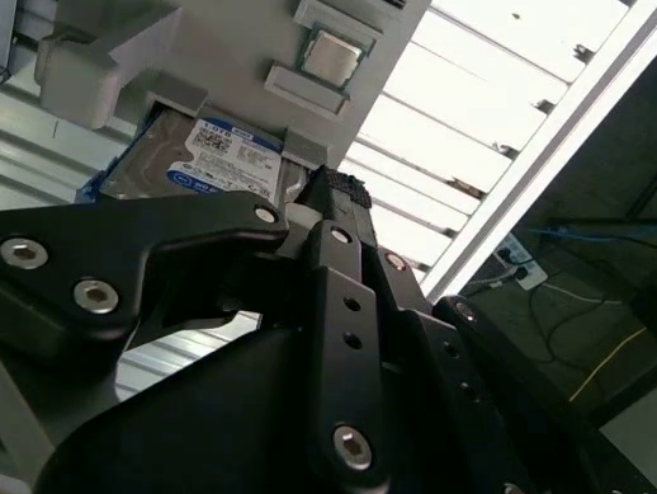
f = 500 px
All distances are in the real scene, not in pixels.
How long would a straight line from point column 244, row 57 to point column 421, row 238 be? Reply in plain English. Answer: They're about 20.3 cm apart.
Q: distance between point column 132, row 38 and point column 401, row 31? Reply in plain English. Answer: Estimated: 17.0 cm.
Determine whether point column 184, row 64 or point column 132, row 38 is closer to the camera. Reply in plain English. Answer: Point column 132, row 38, it seems.
How far is point column 401, row 31 from where the picture was taken? Reply in plain English. Answer: Its depth is about 32.2 cm.
So how far away from us is point column 496, row 257 in this picture? Reply in plain English. Answer: I'd estimate 142.8 cm.
Tell me the distance between the camera and point column 641, row 131. Reply in plain English. Answer: Close to 123.3 cm.
Let me know the depth of point column 244, row 57. Reply in plain English. Answer: That's 33.0 cm.
